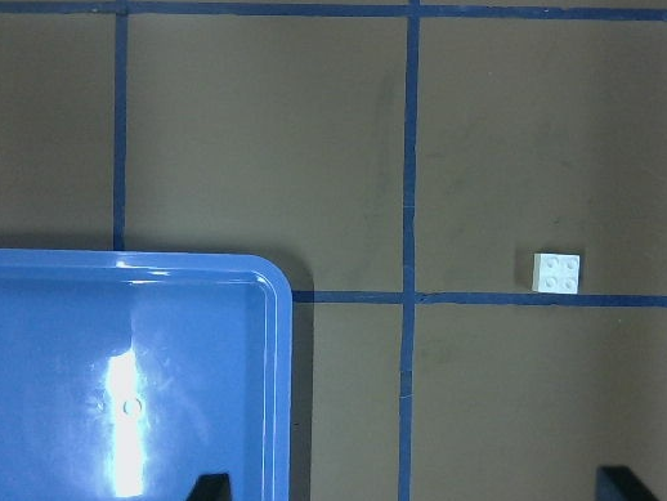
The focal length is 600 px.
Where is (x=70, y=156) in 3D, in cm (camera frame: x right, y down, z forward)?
(-22.1, -7.9, 51.8)

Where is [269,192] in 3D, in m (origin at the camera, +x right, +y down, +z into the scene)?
(-0.053, -0.049, 0.508)

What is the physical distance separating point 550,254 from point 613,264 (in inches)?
2.13

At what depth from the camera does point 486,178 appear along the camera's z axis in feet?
1.63

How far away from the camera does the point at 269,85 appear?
0.51 m

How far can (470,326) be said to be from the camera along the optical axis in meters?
0.50

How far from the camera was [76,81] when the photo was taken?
0.52m

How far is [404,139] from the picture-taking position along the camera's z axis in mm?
501

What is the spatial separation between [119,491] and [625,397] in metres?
0.44

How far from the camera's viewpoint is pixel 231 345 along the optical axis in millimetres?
511

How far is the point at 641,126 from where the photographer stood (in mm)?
490

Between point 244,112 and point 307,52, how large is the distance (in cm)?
7.3

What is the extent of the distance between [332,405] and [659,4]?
432mm

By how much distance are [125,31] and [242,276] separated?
22.8 cm

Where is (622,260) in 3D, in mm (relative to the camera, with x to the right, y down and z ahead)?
(243, 9, 492)

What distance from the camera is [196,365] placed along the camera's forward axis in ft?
1.68

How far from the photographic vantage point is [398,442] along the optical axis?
1.654 ft

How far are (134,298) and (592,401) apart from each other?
0.40m
